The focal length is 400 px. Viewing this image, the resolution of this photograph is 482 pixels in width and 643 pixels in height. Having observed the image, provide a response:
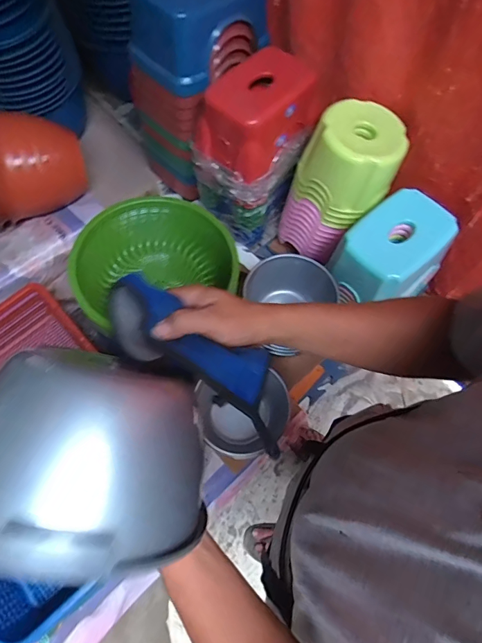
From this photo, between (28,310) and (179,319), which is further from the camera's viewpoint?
(28,310)

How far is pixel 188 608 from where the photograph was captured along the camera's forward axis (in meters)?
0.330

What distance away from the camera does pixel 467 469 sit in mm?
228

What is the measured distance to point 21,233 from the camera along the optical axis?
3.461ft

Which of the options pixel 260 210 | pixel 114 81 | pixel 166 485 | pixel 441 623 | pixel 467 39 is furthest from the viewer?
pixel 114 81

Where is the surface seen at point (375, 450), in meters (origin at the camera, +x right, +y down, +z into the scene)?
(0.111, 0.107, 0.330)

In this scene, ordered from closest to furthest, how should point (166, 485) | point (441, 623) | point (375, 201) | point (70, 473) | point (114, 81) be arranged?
point (441, 623)
point (70, 473)
point (166, 485)
point (375, 201)
point (114, 81)

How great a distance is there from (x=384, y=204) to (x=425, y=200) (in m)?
0.089

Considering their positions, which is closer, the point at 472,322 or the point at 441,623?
the point at 441,623

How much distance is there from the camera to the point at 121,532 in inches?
9.39

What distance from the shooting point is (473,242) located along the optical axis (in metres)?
0.863

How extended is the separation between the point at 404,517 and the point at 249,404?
13.9 centimetres

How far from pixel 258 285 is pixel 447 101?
49.6 cm

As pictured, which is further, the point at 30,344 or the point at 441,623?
the point at 30,344

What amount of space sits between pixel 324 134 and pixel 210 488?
2.503 feet

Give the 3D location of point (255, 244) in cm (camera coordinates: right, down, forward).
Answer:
(4.0, -20.6, 107.0)

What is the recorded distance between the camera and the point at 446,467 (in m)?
0.245

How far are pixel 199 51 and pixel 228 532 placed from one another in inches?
47.73

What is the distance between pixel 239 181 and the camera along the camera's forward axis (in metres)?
0.859

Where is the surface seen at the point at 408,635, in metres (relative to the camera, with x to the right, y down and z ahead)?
(0.086, 0.161, 0.203)

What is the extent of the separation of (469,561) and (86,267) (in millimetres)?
746

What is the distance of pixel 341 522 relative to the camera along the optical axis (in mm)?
310

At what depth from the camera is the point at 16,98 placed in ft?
3.185
